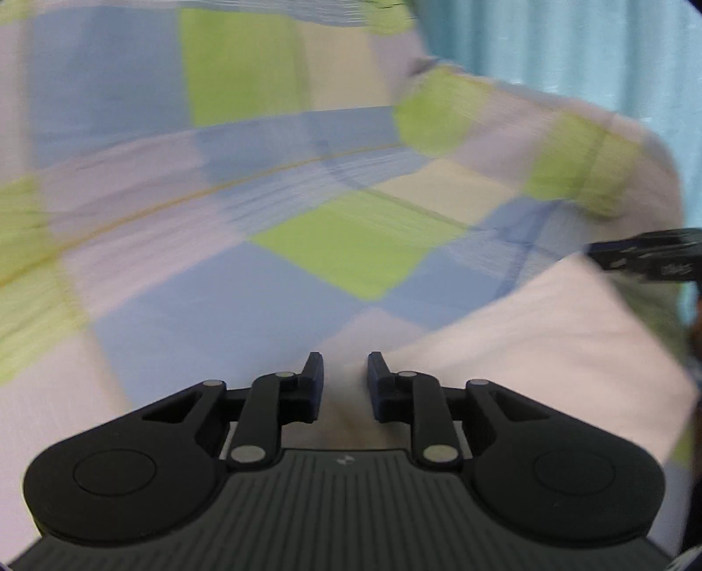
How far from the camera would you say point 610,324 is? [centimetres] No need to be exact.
Around 19 cm.
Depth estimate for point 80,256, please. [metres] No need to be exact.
Around 0.20 m.
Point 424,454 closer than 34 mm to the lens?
No.
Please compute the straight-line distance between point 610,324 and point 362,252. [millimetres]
Around 220 mm.
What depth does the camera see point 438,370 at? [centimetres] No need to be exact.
Around 16 cm.
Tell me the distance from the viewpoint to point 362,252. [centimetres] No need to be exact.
Around 29 cm.
